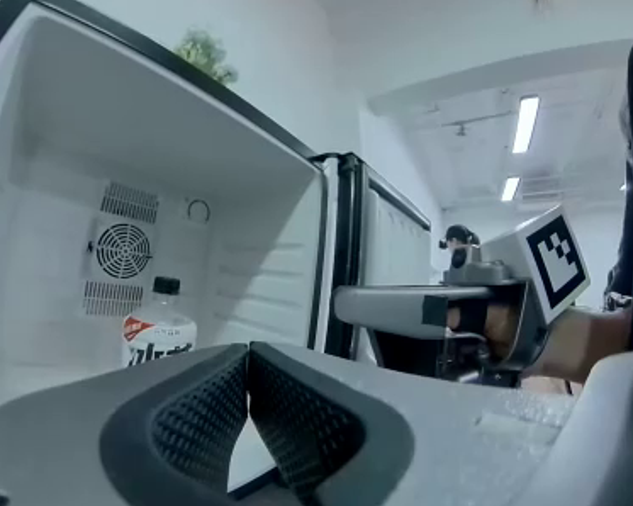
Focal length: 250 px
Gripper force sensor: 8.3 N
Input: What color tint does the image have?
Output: Cool, bluish
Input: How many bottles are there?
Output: One bottle
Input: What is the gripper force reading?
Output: The gripper force sensor reads 8.3 N.
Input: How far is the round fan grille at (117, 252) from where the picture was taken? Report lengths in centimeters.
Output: 29.7 cm.
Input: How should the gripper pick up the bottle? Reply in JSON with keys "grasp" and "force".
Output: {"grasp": "around the sides of the body, keeping it upright", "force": "gentle but firm"}
